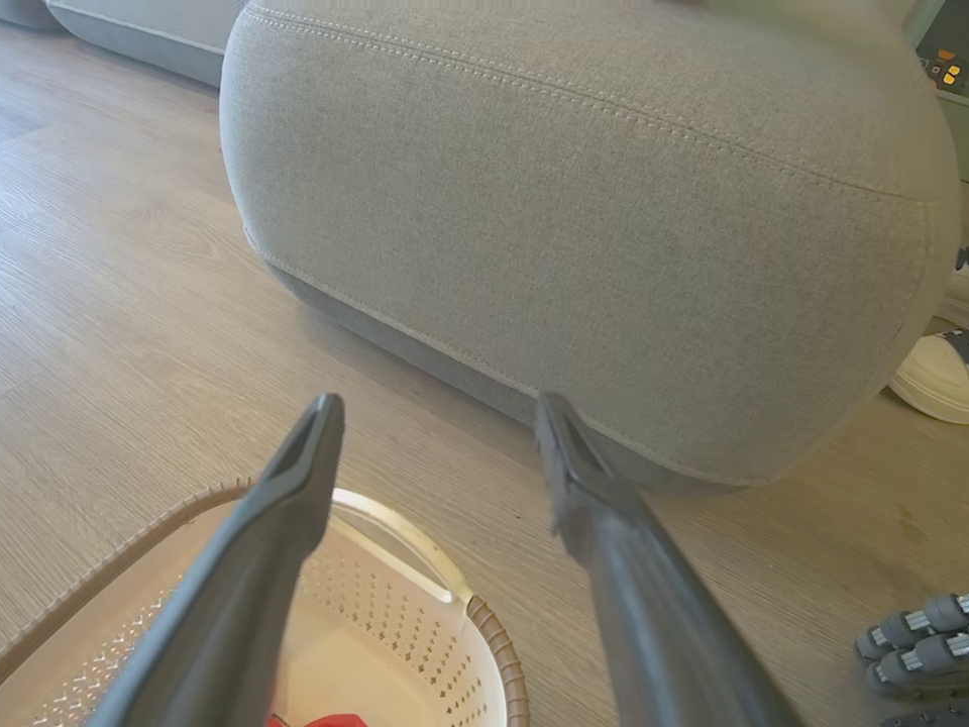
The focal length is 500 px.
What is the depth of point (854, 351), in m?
0.281
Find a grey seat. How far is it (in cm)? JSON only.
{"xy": [600, 232], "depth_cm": 30.6}
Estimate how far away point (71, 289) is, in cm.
62.9
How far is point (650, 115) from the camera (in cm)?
27.8
